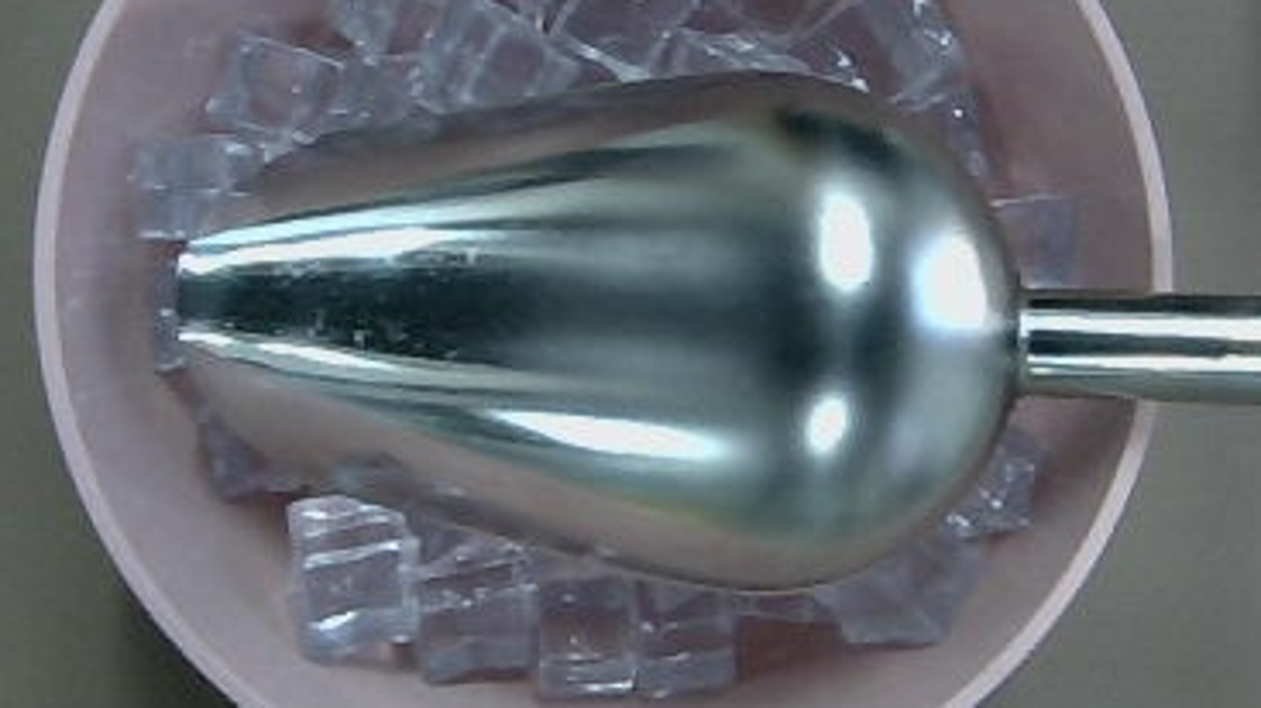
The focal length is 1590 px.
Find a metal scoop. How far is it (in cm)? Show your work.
Location: (692, 328)
Endpoints: (835, 575), (946, 160)
Span in pixels = √((946 - 835)² + (575 - 160)²) = 430 px
True span ≈ 7.5 cm
Depth = focal length · true span / span in pixels = 1590 · 7.5 / 430 = 27.7 cm
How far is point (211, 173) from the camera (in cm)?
29.7
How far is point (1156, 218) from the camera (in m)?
0.286
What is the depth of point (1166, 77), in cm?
39.0
